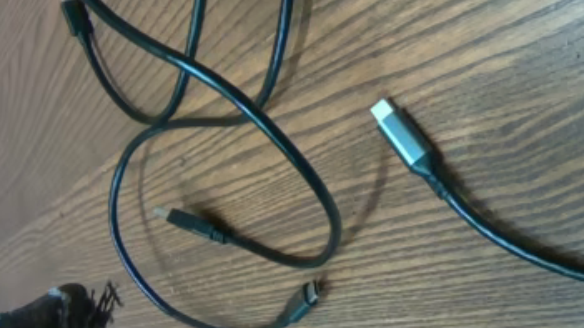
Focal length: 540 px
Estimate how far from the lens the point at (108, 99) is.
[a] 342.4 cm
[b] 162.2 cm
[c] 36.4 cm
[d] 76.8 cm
c
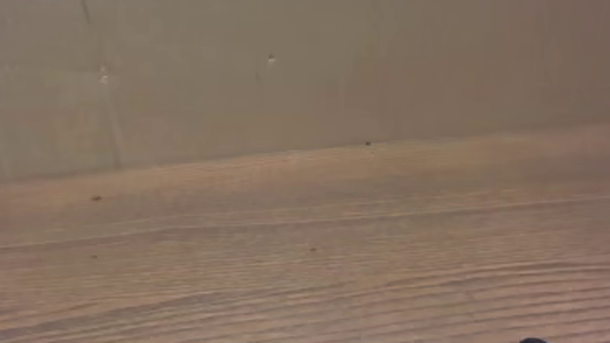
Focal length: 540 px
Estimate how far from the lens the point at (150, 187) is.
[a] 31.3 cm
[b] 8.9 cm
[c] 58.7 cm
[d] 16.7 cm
c
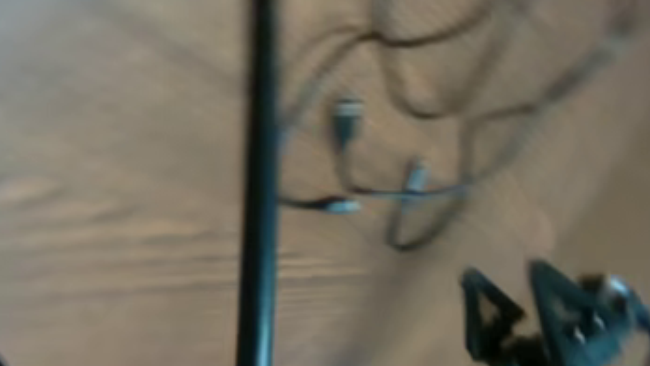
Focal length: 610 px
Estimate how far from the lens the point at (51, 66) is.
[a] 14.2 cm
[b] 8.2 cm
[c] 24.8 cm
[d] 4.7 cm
c
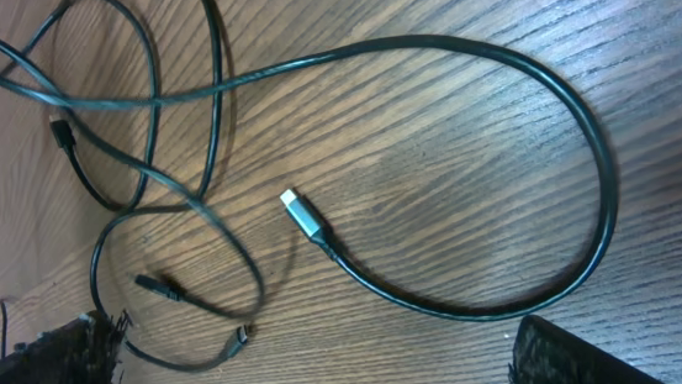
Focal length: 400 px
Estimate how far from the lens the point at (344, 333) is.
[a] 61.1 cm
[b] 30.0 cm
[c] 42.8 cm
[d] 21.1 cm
d
